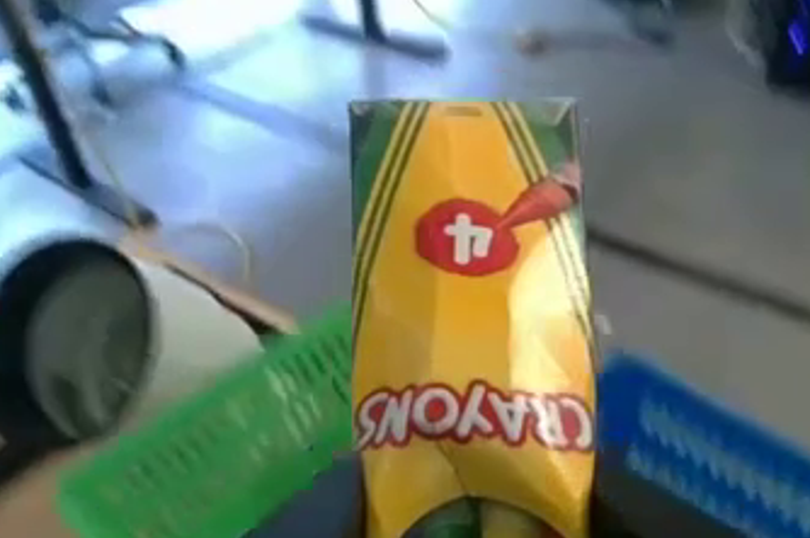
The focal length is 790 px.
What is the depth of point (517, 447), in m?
0.094
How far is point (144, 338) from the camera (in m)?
0.416
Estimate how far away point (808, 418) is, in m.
1.543
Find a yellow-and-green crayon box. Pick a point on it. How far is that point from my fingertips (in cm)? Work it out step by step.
Where the fingertips would meet: at (484, 475), depth ≈ 10.9 cm
Yellow-and-green crayon box: at (474, 345), depth ≈ 10.0 cm
Ahead = object depth − fingertip depth = 10.0 − 10.9 = -0.9 cm
Right of the fingertips ≈ -0.2 cm
Down from the fingertips ≈ -1.8 cm
Distance = √(ahead² + right² + down²) = √((-0.9)² + (-0.2)² + (-1.8)²) = 2.0 cm
